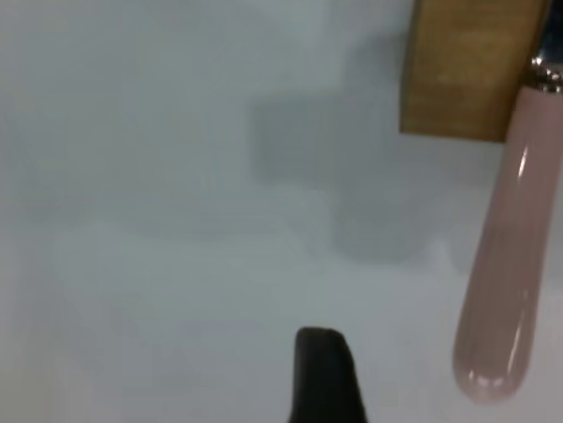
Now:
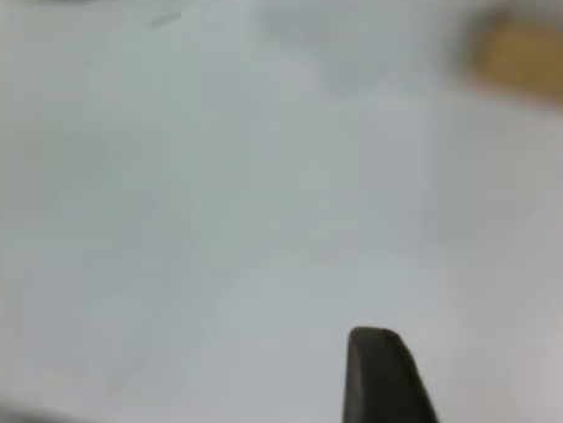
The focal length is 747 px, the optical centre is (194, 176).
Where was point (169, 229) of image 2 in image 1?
[7, 400]
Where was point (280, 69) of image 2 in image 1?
[98, 125]
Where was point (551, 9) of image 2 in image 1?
out of view
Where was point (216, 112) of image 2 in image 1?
[17, 212]
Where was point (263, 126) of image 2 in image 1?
[100, 226]
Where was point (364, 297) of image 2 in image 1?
out of view
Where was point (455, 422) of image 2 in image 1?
out of view
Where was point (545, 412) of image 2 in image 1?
out of view
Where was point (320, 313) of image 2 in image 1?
out of view
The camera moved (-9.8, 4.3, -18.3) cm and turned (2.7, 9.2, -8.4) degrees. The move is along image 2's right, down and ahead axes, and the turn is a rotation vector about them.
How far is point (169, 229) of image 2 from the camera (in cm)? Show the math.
Match in image 1: (7, 400)
Lens distortion: small
Without the rotation = (7, 400) rotated by (-2.7, -9.2, 8.4) degrees = (-167, 412)
Disparity in x = -167 - 169 = -336 px
Pixels from centre = -167 - 194 = -361 px
Depth = (focal length * move right - pixels from centre * move ahead) / disparity = (747 * (-9.8) - (-361) * (-18.3)) / (-336) = (-7320.6 - 6606.3) / (-336) = -13926.9 / (-336) = 41.4 cm
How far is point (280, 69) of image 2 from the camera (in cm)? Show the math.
Match in image 1: (98, 125)
Lens distortion: small
Without the rotation = (98, 125) rotated by (-2.7, -9.2, 8.4) degrees = (-20, 136)
Disparity in x = -20 - 280 = -300 px
Pixels from centre = -20 - 194 = -214 px
Depth = (focal length * move right - pixels from centre * move ahead) / disparity = (747 * (-9.8) - (-214) * (-18.3)) / (-300) = (-7320.6 - 3916.2) / (-300) = -11236.8 / (-300) = 37.5 cm
